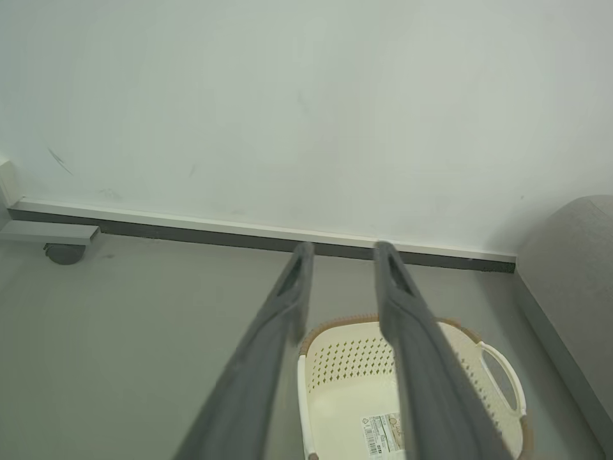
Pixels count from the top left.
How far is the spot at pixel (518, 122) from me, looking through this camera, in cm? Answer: About 60.1 cm
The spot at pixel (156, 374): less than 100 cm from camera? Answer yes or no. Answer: Yes
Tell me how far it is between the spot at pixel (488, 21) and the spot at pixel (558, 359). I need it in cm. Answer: About 64.3 cm
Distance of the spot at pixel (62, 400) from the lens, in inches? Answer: About 18.1 in
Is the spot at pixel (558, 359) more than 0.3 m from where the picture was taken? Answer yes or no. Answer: Yes
